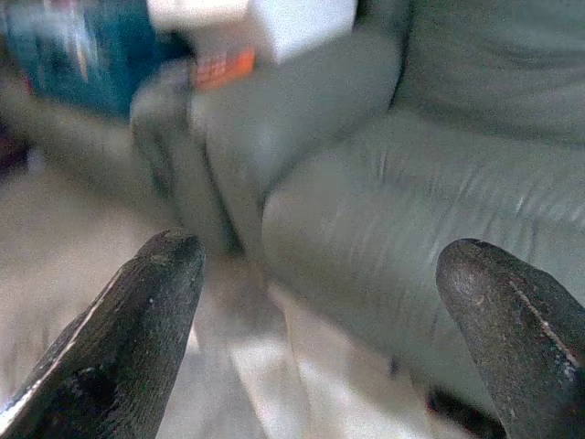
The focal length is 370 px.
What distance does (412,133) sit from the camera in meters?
0.85

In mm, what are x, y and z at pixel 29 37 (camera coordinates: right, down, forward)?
(-729, -494, 1016)

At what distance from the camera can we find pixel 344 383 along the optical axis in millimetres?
831

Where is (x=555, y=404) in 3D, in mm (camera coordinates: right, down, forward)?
(44, 31, 63)

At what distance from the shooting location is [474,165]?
2.380 feet

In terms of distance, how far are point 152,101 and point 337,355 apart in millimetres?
713

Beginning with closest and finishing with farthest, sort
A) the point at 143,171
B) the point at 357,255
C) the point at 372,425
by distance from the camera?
the point at 357,255 → the point at 372,425 → the point at 143,171

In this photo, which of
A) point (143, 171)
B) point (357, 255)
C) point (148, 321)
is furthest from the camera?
point (143, 171)

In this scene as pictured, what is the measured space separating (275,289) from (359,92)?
563 mm

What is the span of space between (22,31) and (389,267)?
3.827ft

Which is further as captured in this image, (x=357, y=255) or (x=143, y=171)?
(x=143, y=171)

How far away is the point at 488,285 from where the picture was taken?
3.05 inches

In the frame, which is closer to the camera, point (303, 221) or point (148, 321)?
point (148, 321)

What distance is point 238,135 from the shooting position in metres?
0.66

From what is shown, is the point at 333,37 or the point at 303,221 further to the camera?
the point at 333,37

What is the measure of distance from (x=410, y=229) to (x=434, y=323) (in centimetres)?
14.3

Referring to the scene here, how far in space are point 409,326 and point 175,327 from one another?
1.784 feet

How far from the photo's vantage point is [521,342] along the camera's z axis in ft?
0.22

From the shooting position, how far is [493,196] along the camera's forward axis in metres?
0.64

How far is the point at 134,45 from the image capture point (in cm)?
88.7

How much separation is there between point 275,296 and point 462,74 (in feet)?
2.36

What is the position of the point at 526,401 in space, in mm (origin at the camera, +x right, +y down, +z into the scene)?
(43, 34, 69)

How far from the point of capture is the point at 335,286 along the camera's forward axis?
0.63 m
